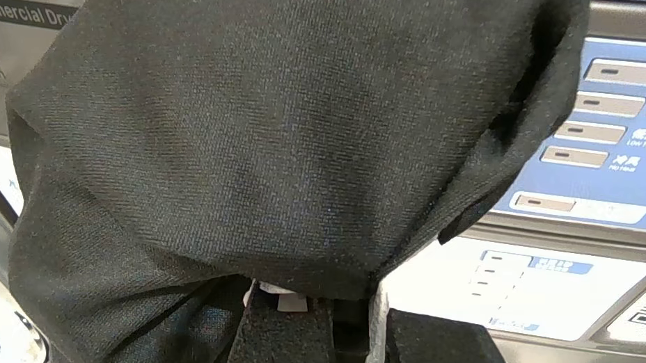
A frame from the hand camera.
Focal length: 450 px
Prompt: Compute the depth of the spot at (580,195) in camera coordinates.
Response: Roughly 9.1 inches.

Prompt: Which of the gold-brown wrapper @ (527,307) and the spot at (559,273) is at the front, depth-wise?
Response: Gold-brown wrapper not found.

Prompt: what depth is the spot at (614,74) at
Response: Roughly 7.2 inches.

